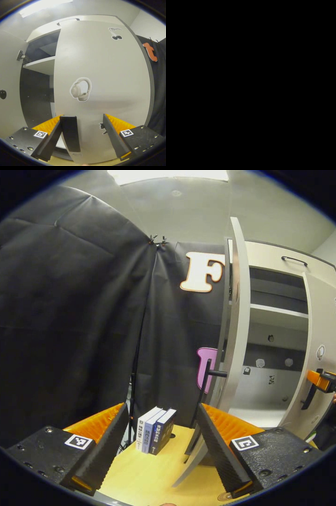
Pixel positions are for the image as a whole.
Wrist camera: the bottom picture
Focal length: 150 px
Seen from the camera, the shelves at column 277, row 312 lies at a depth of 0.364 m.
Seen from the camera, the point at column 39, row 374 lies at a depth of 0.284 m.
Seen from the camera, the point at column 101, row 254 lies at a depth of 0.409 m.
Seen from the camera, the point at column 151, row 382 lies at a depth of 0.715 m.
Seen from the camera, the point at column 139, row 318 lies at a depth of 0.667 m.
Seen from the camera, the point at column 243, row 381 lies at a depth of 0.595 m.
